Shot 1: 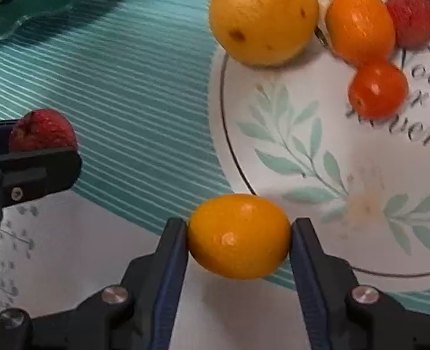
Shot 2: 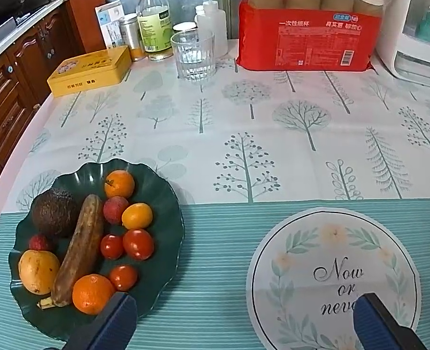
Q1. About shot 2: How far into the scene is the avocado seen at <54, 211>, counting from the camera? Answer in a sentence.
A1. Its depth is about 30.4 centimeters.

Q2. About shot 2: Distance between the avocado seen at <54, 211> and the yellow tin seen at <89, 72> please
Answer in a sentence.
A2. The distance is about 37.2 centimeters.

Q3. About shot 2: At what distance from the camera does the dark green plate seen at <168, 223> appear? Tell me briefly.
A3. Roughly 32.7 centimeters.

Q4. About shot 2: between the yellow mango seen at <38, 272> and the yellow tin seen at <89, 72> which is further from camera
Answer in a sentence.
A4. The yellow tin, it's more distant.

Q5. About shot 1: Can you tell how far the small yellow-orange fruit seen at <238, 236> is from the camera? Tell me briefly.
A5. Somewhere near 10.7 centimeters.

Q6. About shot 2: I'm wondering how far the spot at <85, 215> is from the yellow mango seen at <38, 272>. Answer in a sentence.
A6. That's roughly 8.8 centimeters.

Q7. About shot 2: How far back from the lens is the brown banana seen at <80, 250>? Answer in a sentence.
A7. Its depth is about 28.7 centimeters.

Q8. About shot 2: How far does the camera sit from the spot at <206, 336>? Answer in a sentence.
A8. It's roughly 25.5 centimeters from the lens.

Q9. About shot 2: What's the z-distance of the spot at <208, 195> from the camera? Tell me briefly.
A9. 36.8 centimeters from the camera.

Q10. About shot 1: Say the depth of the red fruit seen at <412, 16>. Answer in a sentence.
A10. The red fruit seen at <412, 16> sits about 14.9 centimeters away.

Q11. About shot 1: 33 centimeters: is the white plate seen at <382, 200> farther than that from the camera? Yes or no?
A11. no

